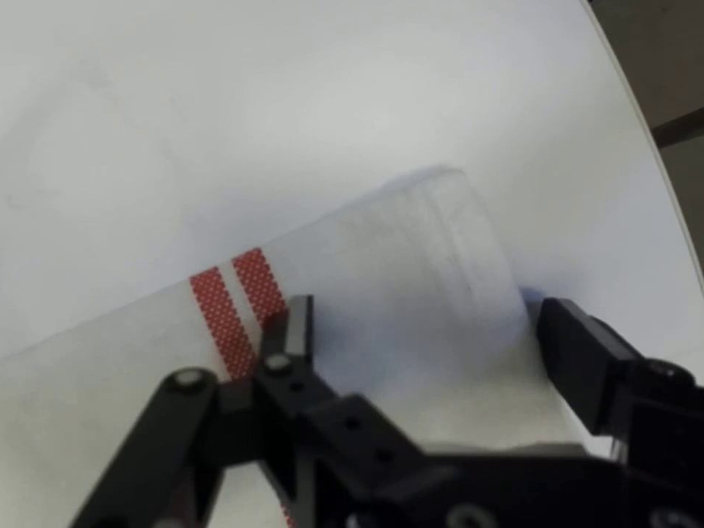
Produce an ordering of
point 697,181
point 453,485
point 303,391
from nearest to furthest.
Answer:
point 453,485 < point 303,391 < point 697,181

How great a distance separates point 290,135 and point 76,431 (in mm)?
117

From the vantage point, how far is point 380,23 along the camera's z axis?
0.165 meters

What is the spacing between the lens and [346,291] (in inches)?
6.59

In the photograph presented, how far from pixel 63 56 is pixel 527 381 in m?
0.177

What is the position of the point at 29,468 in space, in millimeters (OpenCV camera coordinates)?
(-105, 66, 170)

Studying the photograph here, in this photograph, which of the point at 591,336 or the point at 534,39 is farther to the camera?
the point at 534,39

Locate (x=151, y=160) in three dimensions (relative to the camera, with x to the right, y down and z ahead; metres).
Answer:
(-0.064, -0.033, 0.168)

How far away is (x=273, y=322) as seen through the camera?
0.151 meters

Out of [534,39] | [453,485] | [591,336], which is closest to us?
[453,485]

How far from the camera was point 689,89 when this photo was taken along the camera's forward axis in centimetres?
98.0

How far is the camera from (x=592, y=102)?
16.4 cm

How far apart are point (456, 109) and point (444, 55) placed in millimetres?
17

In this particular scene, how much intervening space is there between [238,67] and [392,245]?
73 millimetres

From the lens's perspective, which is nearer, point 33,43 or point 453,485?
point 453,485

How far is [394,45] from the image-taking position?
165 mm

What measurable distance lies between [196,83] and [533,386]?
0.461ft

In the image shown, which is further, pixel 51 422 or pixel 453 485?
pixel 51 422

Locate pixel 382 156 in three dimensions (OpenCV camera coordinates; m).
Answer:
(0.009, -0.033, 0.167)

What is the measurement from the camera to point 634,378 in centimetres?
11.8

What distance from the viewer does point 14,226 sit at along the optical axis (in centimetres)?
17.0

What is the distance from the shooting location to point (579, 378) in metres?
0.142

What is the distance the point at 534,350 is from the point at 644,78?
999mm
